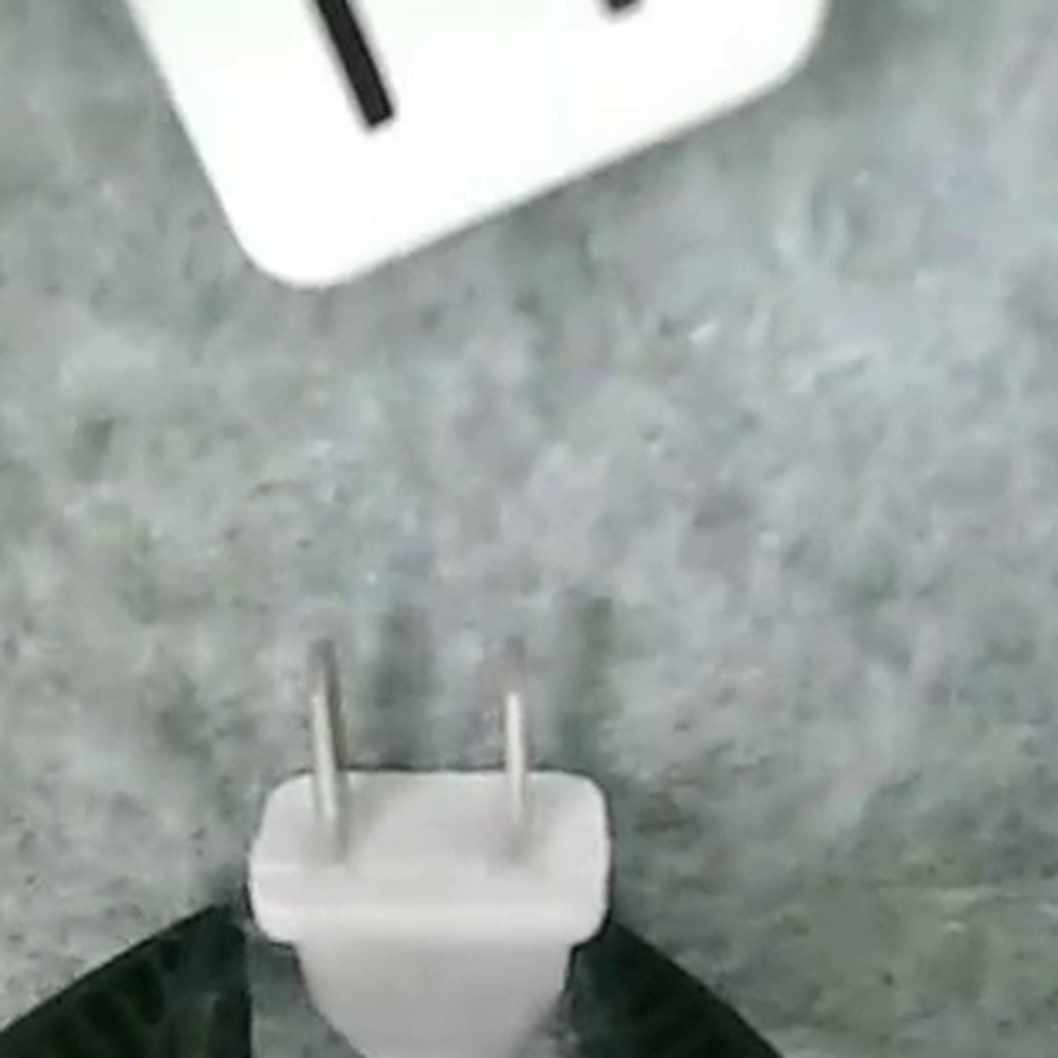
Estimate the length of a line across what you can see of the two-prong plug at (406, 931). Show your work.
True size ~ 2.3 cm
Edge pixels: (249, 873), (560, 989)
Size in the image = sqrt((560 - 249)**2 + (989 - 873)**2) = 332 px
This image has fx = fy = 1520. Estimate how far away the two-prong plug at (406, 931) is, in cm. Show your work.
Depth = focal length * true size / size in the image = 1520 * 2.3 / 332 = 10.5 cm
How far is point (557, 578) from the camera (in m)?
0.103
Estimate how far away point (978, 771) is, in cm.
10.8
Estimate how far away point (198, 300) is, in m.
0.096
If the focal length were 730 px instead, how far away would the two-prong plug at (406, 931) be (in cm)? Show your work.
Depth = focal length * true size / size in the image = 730 * 2.3 / 332 = 5.1 cm
